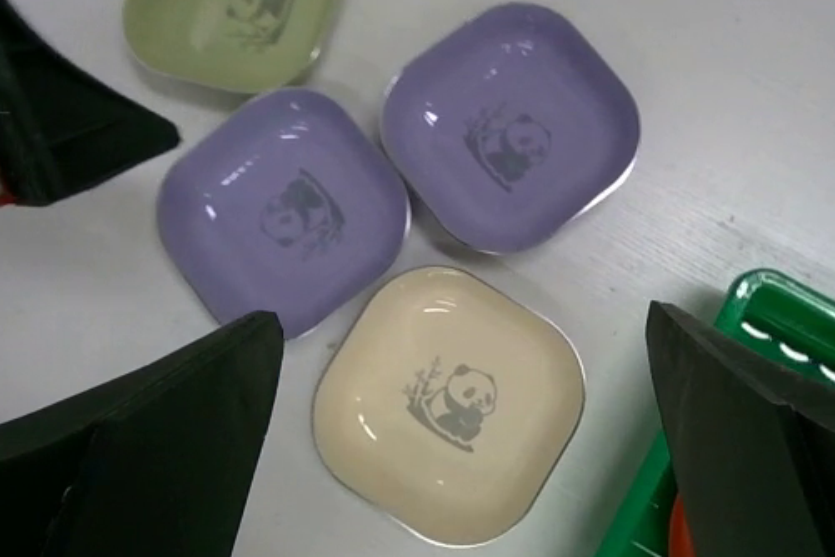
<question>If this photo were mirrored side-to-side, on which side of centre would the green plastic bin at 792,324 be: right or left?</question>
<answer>left</answer>
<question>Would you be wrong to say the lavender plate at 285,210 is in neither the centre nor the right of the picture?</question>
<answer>no</answer>
